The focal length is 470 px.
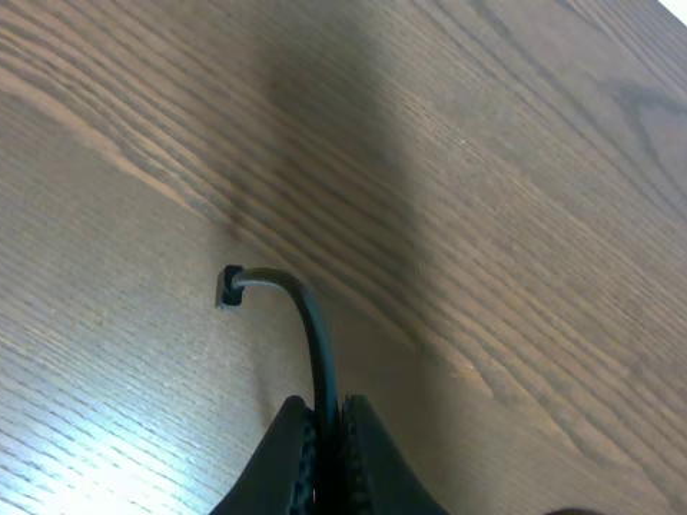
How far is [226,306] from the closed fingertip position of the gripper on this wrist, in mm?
166

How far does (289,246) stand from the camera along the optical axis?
0.265 m

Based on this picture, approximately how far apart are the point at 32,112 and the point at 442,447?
0.293 m

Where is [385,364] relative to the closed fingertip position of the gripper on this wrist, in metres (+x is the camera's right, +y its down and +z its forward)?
(0.029, 0.029, 0.180)

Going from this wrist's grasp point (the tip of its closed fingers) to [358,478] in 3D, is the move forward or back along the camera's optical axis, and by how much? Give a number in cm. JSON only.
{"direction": "back", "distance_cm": 3.1}

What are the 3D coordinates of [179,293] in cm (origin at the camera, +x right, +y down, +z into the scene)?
(-8.7, 1.9, 24.3)

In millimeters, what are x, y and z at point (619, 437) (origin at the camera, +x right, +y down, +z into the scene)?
(189, 123, 322)

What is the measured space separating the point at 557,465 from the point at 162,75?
0.340 meters

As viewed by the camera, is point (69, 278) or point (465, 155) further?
point (465, 155)

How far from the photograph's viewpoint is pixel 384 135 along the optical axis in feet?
0.959

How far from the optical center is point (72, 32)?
241mm

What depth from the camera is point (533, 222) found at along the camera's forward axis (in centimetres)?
32.0

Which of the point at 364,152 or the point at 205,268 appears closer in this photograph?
the point at 205,268

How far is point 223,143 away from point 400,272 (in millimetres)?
128

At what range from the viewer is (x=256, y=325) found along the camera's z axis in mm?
254

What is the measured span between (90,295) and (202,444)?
95 millimetres

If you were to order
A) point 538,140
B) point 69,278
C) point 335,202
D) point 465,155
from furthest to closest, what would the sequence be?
point 538,140
point 465,155
point 335,202
point 69,278

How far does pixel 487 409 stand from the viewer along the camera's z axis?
0.960 feet

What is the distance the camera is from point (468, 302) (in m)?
0.297

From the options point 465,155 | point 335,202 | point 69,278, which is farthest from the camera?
point 465,155

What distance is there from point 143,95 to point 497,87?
0.754ft

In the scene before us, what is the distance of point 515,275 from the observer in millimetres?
311

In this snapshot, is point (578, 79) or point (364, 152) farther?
point (578, 79)

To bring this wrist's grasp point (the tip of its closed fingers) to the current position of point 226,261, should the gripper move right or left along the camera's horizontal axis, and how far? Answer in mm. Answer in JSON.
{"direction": "left", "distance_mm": 59}

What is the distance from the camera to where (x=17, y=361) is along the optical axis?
21.6 centimetres

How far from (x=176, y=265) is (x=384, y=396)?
0.457ft

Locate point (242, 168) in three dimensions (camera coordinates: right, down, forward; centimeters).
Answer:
(-5.7, -5.1, 26.2)
